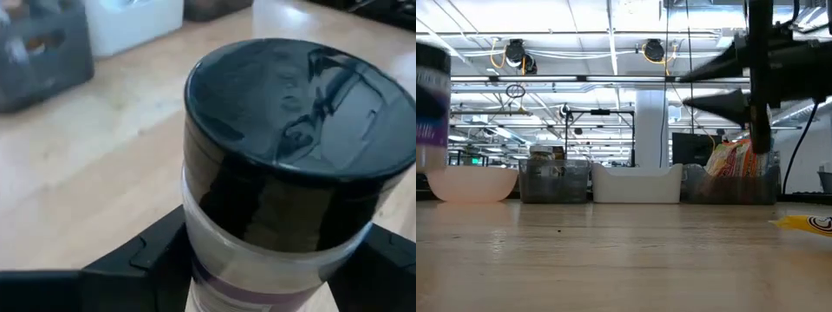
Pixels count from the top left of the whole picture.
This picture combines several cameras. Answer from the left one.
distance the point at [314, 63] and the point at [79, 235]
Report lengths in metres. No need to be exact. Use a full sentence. The distance of the point at [314, 63] from the point at [79, 235] is about 0.20 m.
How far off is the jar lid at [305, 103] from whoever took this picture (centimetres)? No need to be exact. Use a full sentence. The camera sees the jar lid at [305, 103] at a depth of 6 cm.
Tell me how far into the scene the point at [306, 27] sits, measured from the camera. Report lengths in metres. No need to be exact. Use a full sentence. The distance between the lens and the point at [306, 27] is 0.50 m.
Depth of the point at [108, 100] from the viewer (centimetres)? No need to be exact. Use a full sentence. Seen from the camera, the point at [108, 100] lies at a depth of 32 cm.
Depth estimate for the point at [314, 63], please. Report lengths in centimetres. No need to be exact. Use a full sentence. The estimated depth of the point at [314, 63] from the camera is 7 cm.
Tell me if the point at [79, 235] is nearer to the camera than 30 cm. Yep
